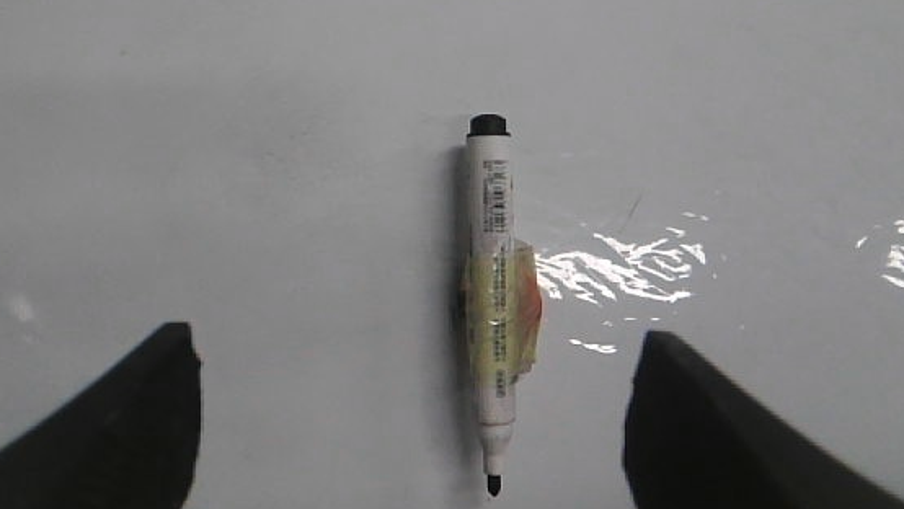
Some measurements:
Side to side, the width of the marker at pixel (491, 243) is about 1.6 cm.
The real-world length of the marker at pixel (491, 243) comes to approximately 13.2 cm.
